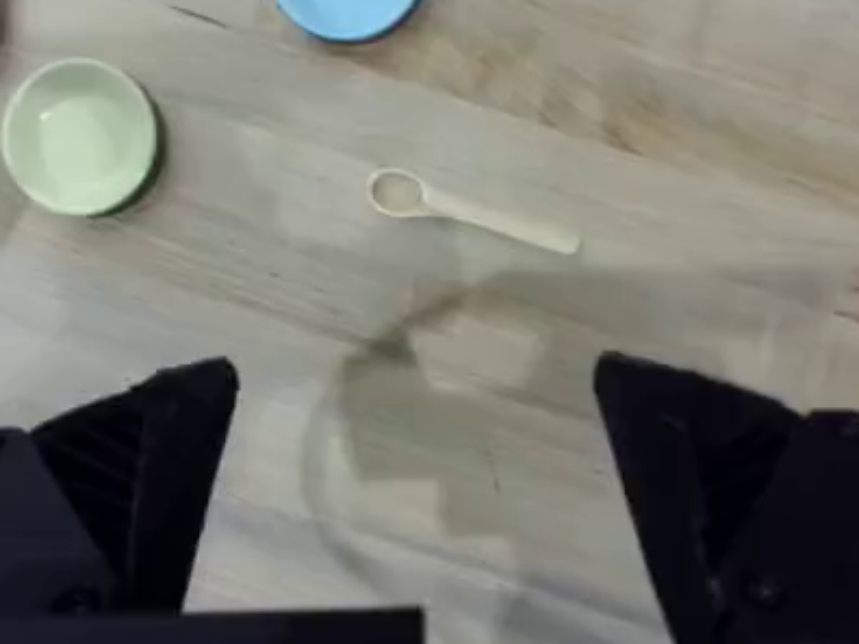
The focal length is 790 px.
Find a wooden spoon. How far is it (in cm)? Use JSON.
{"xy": [469, 213], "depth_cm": 40.2}
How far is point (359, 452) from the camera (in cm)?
40.9
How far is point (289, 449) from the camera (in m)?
0.410
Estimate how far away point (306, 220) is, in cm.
40.8
